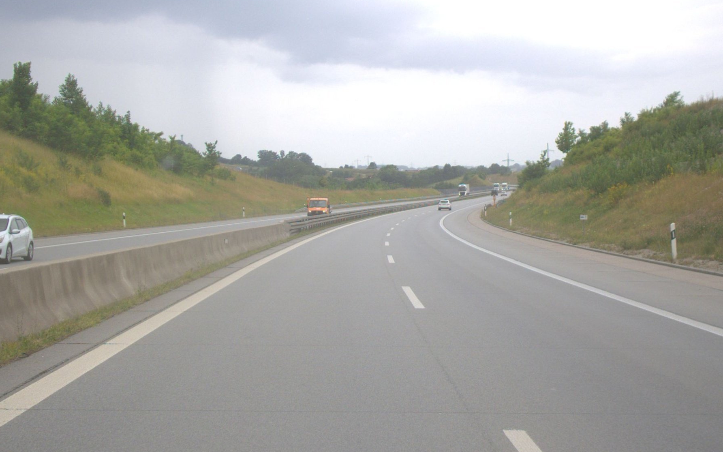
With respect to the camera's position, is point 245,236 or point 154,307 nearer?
point 154,307

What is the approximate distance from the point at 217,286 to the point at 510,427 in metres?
16.5

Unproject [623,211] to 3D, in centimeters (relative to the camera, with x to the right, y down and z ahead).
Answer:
(1306, -75, 6922)

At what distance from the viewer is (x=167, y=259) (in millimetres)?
26758

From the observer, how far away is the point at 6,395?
36.6 feet

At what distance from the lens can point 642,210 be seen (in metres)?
64.5

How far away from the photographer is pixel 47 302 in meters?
16.6

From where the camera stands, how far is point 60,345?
15.0 m

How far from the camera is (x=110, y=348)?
14770 millimetres

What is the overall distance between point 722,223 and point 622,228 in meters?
15.8

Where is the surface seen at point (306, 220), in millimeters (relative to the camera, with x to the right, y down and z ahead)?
(-2809, -286, 71242)

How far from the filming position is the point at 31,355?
45.4 feet

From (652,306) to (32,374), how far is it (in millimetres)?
12414

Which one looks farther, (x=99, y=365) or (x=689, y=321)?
(x=689, y=321)

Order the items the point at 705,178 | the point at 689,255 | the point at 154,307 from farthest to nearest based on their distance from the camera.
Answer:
the point at 705,178
the point at 689,255
the point at 154,307

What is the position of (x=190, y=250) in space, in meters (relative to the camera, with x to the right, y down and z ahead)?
(-3.72, 0.53, 30.21)

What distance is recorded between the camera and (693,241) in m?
44.8

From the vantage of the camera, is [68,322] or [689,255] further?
[689,255]

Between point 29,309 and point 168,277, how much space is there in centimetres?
1032

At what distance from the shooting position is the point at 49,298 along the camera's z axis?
16771 millimetres

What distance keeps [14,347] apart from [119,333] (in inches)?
104

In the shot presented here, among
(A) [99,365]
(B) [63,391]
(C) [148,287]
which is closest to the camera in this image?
(B) [63,391]

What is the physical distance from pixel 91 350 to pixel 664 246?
33.8m
